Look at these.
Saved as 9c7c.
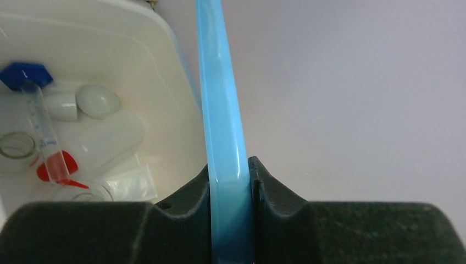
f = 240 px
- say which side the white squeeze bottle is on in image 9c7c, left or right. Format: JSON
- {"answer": "left"}
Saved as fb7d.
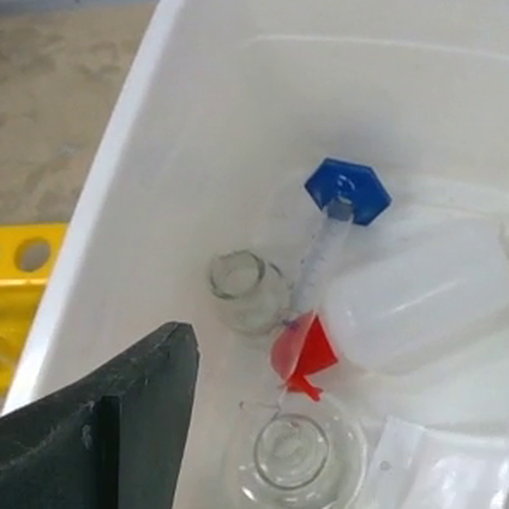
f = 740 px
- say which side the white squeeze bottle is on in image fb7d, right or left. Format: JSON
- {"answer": "right"}
